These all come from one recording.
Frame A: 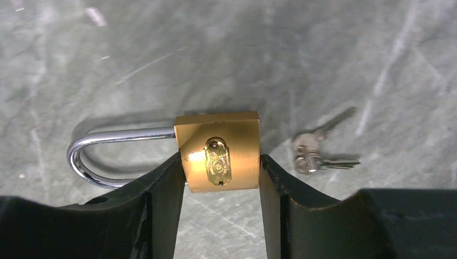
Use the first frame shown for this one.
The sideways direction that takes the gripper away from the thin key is left.
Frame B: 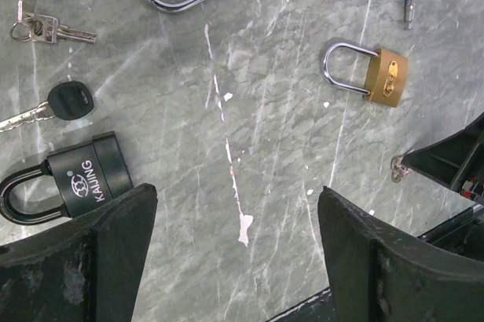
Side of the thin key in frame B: left.
